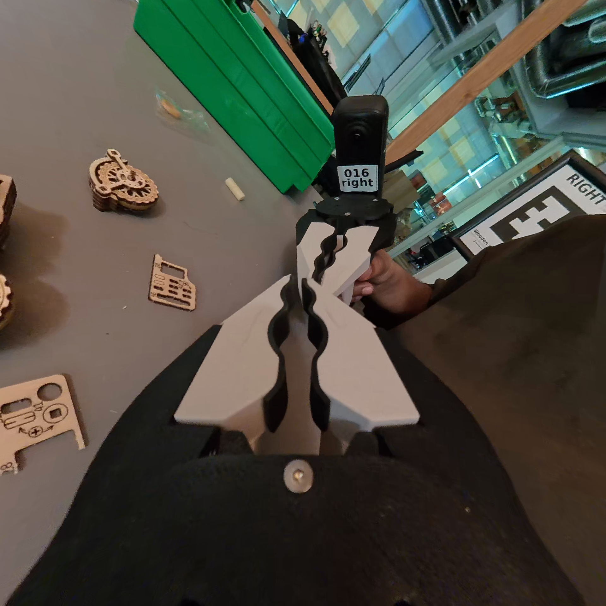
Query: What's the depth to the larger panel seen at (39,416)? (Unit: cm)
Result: approximately 9.6 centimetres
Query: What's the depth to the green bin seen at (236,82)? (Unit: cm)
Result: approximately 32.4 centimetres
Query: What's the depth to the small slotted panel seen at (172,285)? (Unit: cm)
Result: approximately 16.9 centimetres
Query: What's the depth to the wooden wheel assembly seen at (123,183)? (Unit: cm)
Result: approximately 16.2 centimetres
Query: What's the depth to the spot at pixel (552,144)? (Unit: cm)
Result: approximately 282.2 centimetres
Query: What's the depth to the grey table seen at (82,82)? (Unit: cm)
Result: approximately 20.6 centimetres
